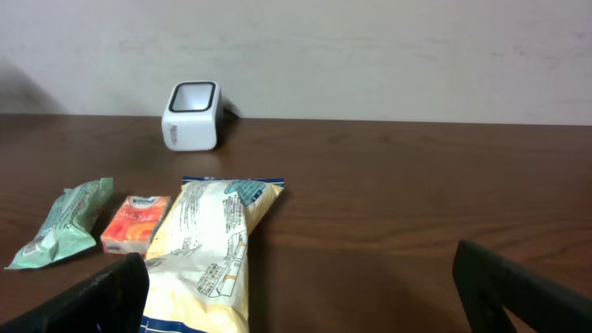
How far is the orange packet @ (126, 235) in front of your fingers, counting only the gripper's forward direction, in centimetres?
Still 17.0 cm.
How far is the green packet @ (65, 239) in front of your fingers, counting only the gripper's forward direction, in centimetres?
Still 16.6 cm.
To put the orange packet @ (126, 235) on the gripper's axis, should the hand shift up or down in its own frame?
It's down in the gripper's frame.
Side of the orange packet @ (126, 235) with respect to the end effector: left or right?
Hmm, left.
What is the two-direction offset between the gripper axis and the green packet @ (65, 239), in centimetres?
The gripper should go 22.9 cm to the left and 11.9 cm down.
